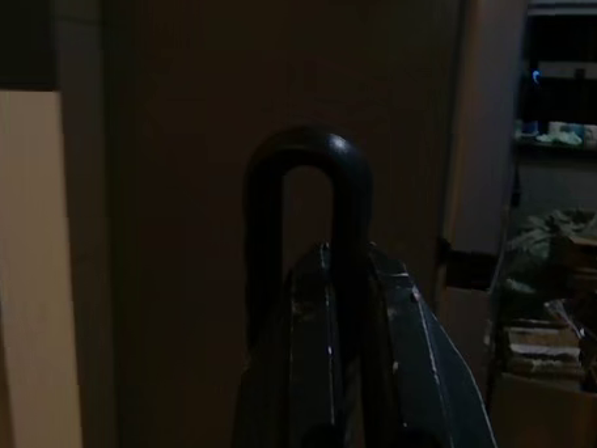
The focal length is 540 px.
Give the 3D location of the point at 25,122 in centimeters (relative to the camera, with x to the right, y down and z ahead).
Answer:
(-34.3, -12.8, 67.1)

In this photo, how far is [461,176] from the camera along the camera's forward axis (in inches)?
22.04

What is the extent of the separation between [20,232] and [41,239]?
0.036 metres

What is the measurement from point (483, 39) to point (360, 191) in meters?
0.509

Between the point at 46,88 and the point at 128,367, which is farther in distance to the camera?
the point at 128,367

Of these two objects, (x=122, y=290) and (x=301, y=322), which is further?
(x=122, y=290)

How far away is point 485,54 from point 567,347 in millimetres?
1130

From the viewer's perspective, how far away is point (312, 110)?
2.028 ft

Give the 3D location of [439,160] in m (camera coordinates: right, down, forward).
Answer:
(0.151, -0.068, 0.568)

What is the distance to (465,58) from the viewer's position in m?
0.541

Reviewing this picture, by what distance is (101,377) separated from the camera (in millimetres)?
799

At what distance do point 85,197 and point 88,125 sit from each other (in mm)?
96

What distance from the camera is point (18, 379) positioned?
2.616 feet

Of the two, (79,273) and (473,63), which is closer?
(473,63)

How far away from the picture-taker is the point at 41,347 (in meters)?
0.764

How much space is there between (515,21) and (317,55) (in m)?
0.213

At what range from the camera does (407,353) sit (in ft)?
0.242

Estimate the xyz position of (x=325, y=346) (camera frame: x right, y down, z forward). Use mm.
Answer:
(4, 17, 75)

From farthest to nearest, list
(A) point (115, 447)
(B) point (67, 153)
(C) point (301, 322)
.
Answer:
(A) point (115, 447)
(B) point (67, 153)
(C) point (301, 322)

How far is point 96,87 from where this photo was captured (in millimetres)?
703

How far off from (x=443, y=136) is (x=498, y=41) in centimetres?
10.9

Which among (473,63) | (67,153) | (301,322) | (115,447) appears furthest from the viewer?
(115,447)

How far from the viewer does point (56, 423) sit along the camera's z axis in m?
0.789
